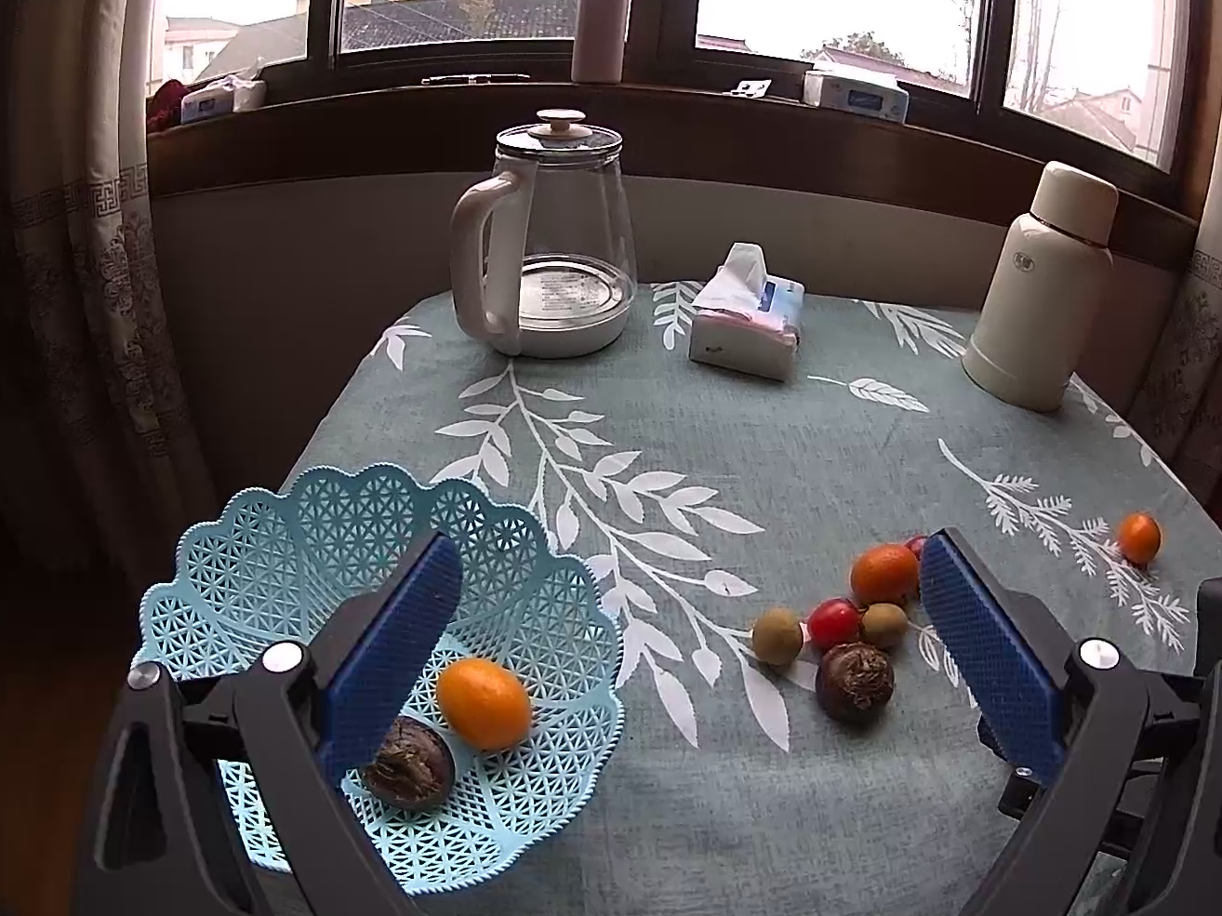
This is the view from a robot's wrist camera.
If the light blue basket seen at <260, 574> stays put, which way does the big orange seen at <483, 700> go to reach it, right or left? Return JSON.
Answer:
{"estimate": "left"}
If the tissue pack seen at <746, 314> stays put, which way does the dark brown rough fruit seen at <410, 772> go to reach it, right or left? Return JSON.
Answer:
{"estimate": "right"}
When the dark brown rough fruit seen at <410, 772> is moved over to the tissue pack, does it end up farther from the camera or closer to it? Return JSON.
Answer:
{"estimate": "farther"}
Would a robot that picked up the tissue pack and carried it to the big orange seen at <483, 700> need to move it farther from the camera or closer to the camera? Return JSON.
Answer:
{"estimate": "closer"}
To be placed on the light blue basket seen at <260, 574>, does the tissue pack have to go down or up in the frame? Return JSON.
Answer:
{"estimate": "down"}
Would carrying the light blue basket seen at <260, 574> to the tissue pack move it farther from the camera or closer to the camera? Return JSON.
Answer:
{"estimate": "farther"}
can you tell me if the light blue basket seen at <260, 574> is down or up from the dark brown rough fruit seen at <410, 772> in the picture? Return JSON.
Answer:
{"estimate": "up"}
